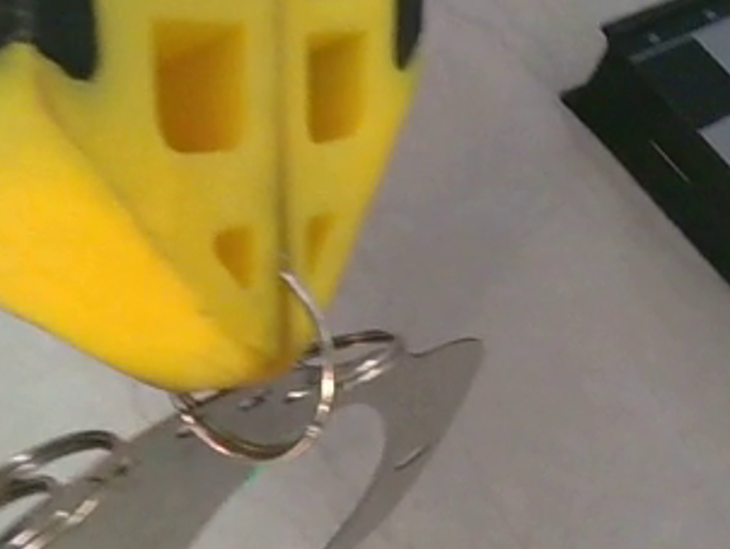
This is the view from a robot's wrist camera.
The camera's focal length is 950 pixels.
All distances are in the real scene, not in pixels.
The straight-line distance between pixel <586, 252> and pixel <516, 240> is 1.2 inches.
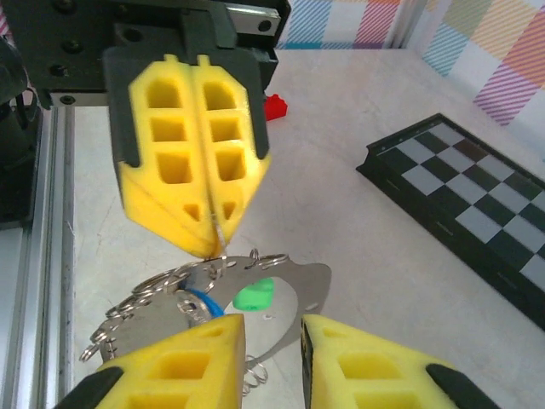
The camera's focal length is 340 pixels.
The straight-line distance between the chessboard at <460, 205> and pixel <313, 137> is 8.6 inches.
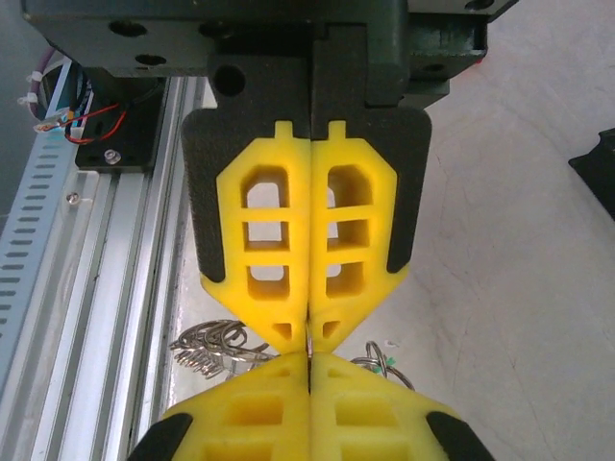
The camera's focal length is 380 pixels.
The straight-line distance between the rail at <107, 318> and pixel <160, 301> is 1.6 inches.
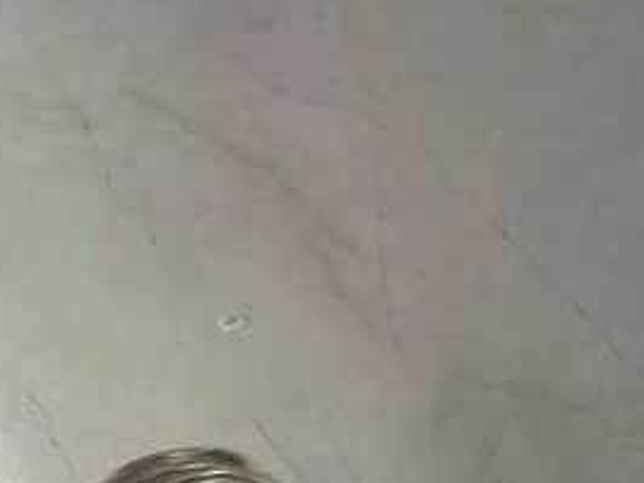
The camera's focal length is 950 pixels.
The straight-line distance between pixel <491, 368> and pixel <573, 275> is 1.5 inches.
